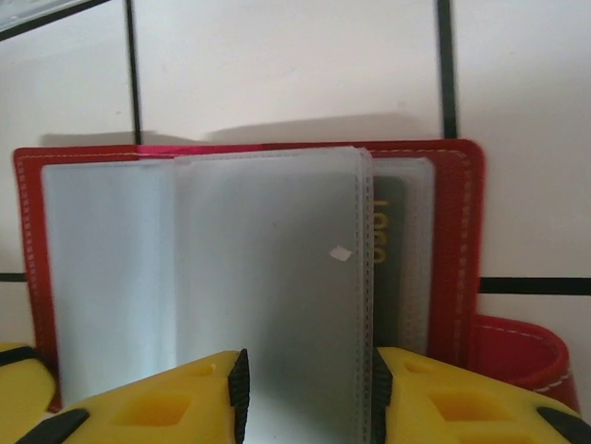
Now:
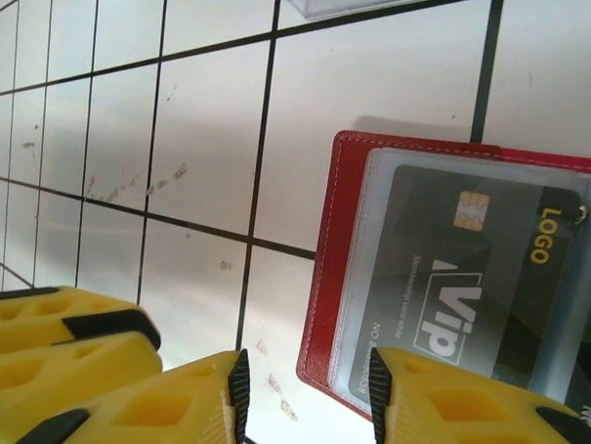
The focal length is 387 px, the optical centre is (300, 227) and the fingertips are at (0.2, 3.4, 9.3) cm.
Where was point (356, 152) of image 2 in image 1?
[34, 169]
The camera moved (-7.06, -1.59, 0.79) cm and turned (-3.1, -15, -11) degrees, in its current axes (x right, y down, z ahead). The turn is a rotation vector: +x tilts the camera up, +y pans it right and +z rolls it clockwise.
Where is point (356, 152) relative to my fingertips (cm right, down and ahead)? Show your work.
Same point in image 1: (34, 169)
Lens distortion: small
Corrected for the turn = (34, 169) rotated by (3.1, 15, 11) degrees = (176, 121)
Shift in x = 176 - 356 = -180 px
Pixels from centre = 176 - 300 = -124 px
Depth = (focal length * move right - pixels from centre * move ahead) / shift = (387 * (-7.06) - (-124) * 0.79) / (-180) = (-2732.22 - (-97.96)) / (-180) = -2634.26 / (-180) = 14.6 cm
Right of the camera = (x - centre x) * depth / focal length = (356 - 300) * 14.6 / 387 = 2.1 cm
Down from the camera = (y - centre y) * depth / focal length = (152 - 227) * 14.6 / 387 = -2.8 cm
Offset = (right, down, depth) - fingertips = (2.1, -2.8, 14.6) - (0.2, 3.4, 9.3) = (1.9, -6.2, 5.3) cm
If I closed now, would that point be between the fingertips? no
